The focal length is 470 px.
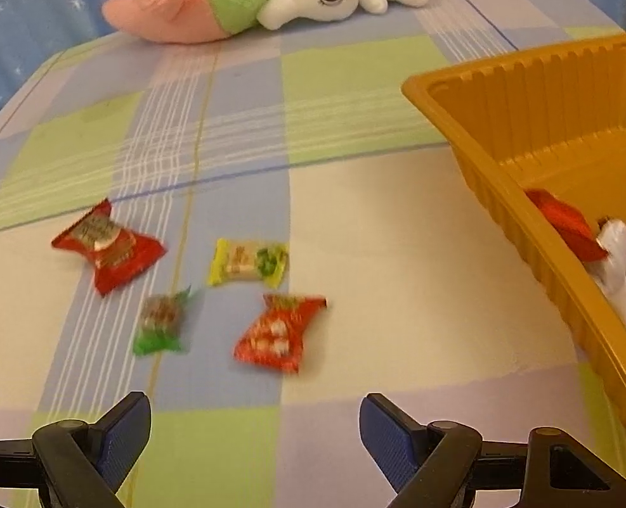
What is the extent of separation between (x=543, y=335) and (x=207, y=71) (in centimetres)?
39.6

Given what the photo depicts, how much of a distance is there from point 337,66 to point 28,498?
0.404 meters

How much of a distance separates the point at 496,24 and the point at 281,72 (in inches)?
9.05

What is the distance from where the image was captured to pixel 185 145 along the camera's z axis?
37.0 centimetres

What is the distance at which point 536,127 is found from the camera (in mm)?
284

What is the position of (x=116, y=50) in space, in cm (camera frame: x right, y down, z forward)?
(-26.0, -28.5, 57.2)

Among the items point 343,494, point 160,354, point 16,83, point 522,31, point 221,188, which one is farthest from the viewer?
point 16,83

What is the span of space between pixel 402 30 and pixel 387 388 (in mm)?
372

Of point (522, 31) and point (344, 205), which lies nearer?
point (344, 205)

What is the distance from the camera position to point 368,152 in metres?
0.322

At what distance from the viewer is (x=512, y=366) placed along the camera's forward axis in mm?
206

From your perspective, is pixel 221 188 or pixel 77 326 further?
pixel 221 188

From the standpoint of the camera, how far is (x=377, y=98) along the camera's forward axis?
363 millimetres

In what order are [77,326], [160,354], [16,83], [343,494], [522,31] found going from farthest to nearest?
1. [16,83]
2. [522,31]
3. [77,326]
4. [160,354]
5. [343,494]

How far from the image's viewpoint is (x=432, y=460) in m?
0.079

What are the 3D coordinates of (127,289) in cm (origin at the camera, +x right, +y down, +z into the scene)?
(-11.6, 2.1, 28.2)

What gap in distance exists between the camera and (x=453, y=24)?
17.12 inches

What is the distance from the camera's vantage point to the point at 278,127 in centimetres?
36.1

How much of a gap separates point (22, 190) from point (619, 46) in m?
0.520

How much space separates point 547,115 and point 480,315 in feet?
0.500

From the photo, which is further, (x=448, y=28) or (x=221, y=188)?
(x=448, y=28)

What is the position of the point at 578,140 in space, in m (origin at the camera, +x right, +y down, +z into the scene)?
(0.190, -0.083, 0.295)

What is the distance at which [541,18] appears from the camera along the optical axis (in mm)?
425
